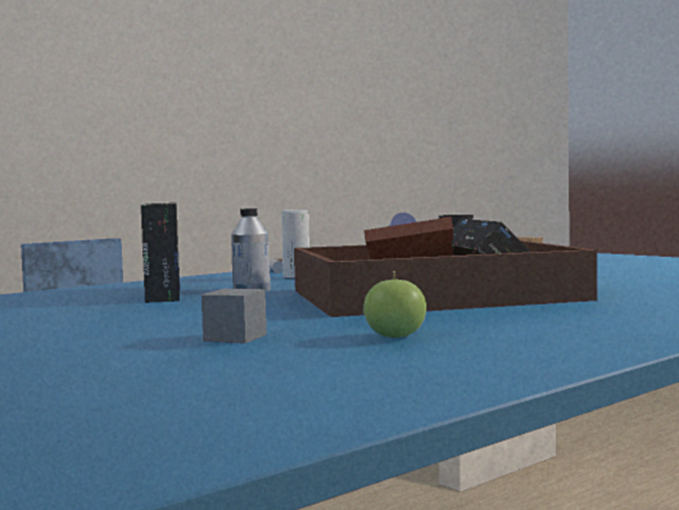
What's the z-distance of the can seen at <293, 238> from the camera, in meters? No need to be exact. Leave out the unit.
1.5

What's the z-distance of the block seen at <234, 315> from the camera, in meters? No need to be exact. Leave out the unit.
0.9

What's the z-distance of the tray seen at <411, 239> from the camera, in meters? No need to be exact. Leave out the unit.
1.2

